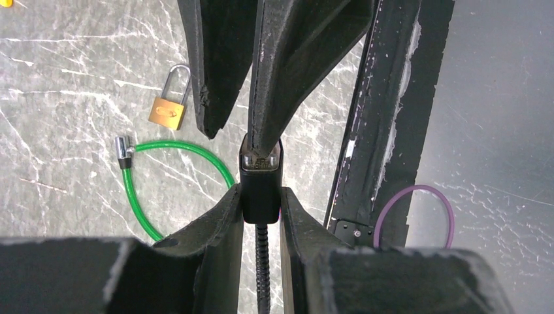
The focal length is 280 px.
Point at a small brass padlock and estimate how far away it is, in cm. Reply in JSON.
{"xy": [168, 110], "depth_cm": 49.4}
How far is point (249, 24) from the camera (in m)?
0.125
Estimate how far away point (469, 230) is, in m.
0.447
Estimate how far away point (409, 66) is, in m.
0.458
